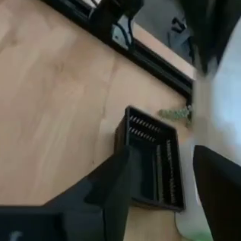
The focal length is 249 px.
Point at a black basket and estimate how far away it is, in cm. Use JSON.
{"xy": [153, 166], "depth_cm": 43.5}
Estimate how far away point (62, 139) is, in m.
0.35
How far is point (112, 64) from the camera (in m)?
0.52
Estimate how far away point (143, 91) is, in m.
0.54
